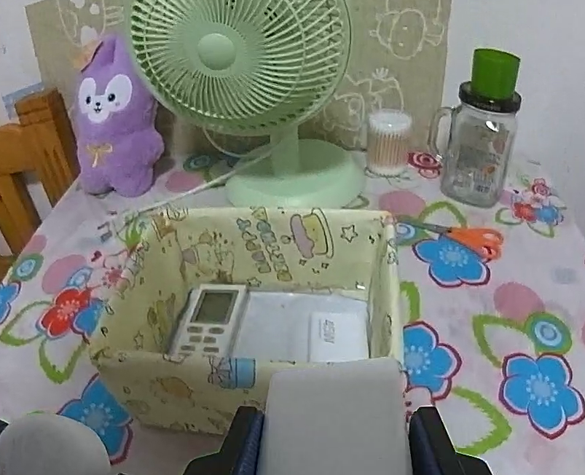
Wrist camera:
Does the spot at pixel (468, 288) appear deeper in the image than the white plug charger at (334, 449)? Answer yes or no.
Yes
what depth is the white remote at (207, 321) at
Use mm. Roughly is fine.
366 millimeters
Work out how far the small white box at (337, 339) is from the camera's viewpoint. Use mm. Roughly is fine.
332 millimeters
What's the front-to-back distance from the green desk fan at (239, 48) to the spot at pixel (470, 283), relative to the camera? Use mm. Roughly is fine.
59 millimeters
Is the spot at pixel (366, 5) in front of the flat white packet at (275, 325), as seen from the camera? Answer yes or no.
No
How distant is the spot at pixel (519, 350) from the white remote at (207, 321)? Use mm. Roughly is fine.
271 millimeters
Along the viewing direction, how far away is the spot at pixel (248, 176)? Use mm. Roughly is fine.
553 millimeters
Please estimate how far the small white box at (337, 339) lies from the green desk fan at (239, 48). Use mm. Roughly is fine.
253 millimeters
